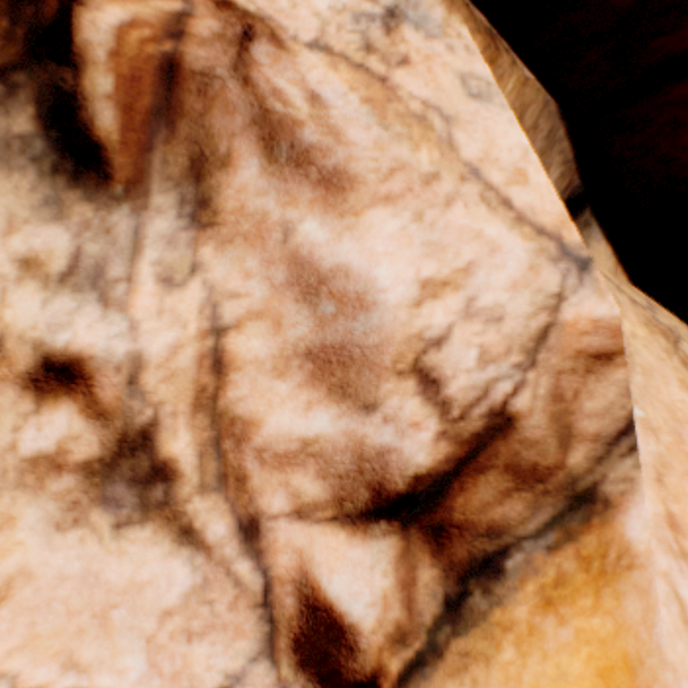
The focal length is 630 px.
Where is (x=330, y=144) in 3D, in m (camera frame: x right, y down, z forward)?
(-0.09, -1.31, 4.08)

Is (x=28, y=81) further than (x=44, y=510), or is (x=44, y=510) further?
(x=44, y=510)

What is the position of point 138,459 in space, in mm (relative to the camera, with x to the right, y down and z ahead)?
(-1369, 765, 4188)

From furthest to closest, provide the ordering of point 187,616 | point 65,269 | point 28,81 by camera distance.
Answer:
point 187,616
point 65,269
point 28,81

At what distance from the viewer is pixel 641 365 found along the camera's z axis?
5658 mm

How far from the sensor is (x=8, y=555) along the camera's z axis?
13.8 ft

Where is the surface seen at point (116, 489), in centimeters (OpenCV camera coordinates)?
(-152, 96, 421)

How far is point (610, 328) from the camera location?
13.9 feet

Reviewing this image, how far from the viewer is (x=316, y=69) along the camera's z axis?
173 inches

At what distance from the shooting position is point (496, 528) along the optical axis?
13.9ft

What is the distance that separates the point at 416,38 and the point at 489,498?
3436mm

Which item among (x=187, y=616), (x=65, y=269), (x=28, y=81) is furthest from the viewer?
(x=187, y=616)

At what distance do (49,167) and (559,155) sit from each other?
4.42 metres

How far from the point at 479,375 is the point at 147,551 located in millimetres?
2536

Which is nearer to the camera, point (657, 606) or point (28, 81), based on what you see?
point (28, 81)

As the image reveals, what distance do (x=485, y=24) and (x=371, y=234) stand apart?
249cm

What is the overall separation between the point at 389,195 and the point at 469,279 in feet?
2.53

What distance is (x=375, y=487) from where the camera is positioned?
167 inches

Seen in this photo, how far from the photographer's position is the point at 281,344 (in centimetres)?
415

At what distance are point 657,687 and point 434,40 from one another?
469 centimetres

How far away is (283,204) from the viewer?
408 centimetres

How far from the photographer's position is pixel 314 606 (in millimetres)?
4327

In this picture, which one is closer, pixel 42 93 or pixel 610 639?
pixel 42 93
